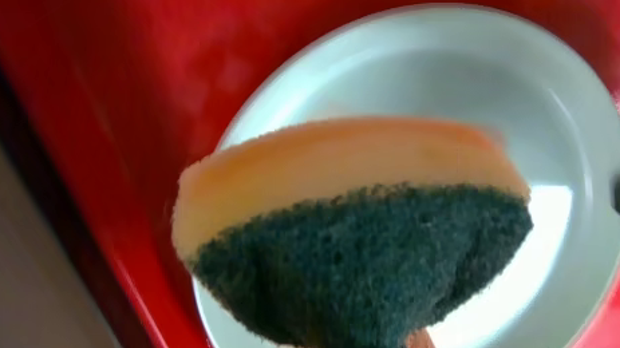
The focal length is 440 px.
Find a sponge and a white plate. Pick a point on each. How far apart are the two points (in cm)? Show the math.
Sponge: at (351, 221), depth ≈ 6.5 cm
White plate: at (458, 62), depth ≈ 17.1 cm
Offset across the image ≈ 6.9 cm
Depth offset = 17.1 − 6.5 = 10.6 cm
Distance = √(offset across the image² + depth offset²) = √(6.9² + 10.6²) = 12.6 cm
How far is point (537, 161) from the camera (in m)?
0.20
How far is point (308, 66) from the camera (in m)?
0.16
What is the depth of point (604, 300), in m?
0.21
